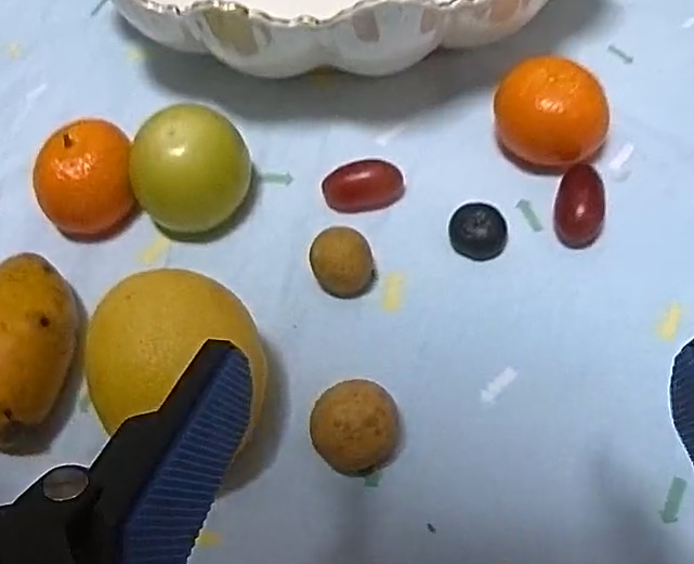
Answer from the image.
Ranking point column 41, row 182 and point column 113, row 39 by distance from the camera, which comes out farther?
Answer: Point column 113, row 39
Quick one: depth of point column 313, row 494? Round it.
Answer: 19 centimeters
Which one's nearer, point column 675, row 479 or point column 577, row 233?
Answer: Point column 675, row 479
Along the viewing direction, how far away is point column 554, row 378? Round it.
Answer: 20 centimeters
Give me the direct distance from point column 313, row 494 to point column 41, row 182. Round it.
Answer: 16 centimeters
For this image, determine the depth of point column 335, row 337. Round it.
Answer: 22 centimeters
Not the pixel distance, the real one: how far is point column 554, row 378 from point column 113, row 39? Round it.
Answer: 28 centimeters
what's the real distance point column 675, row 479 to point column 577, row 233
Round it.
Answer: 9 centimeters
